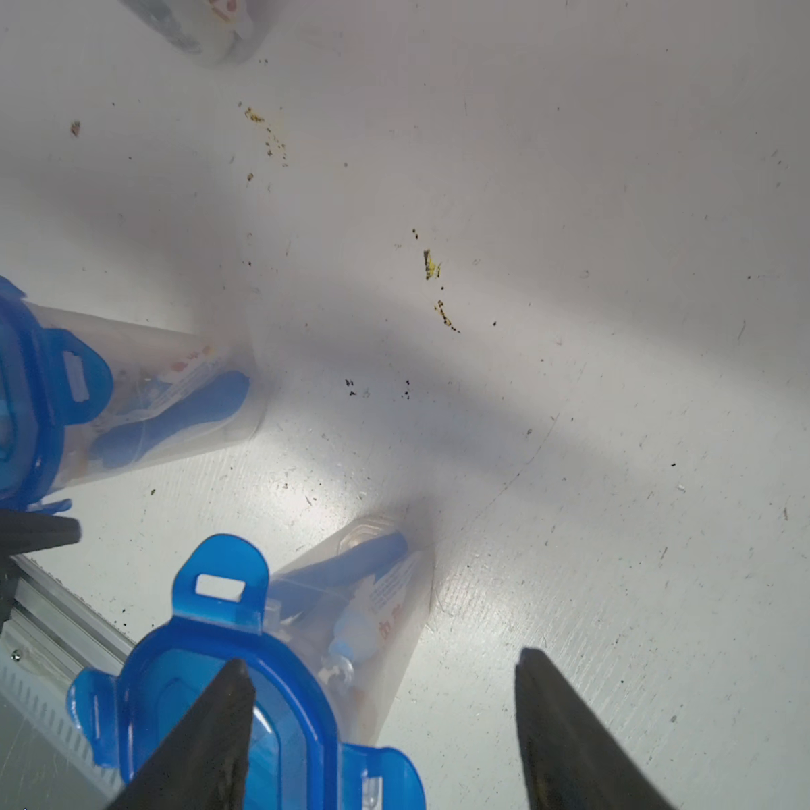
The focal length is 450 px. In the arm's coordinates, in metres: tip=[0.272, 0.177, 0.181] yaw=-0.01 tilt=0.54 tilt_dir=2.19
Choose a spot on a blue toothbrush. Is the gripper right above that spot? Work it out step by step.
Blue toothbrush: pixel (211, 403)
Spot straight below the gripper: (461, 514)
Gap right in the picture ≈ -0.129 m
Gap up in the picture ≈ 0.056 m
Picture right, in the arm's axes = (cos(yaw), sin(yaw)) = (cos(-0.01), sin(-0.01)) = (1.000, -0.010)
Picture up, in the arm's axes = (-sin(yaw), cos(yaw)) = (0.010, 1.000)
Move = gap right × picture right + gap up × picture up = -0.129 × (1.000, -0.010) + 0.056 × (0.010, 1.000) = (-0.128, 0.057) m
Target = tip + move = (0.272, 0.177) + (-0.128, 0.057) = (0.144, 0.234) m
Distance to move = √((-0.128)² + 0.057²) = 0.140 m
Lined up (within 0.02 m)? 0.140 ≥ 0.02, so no
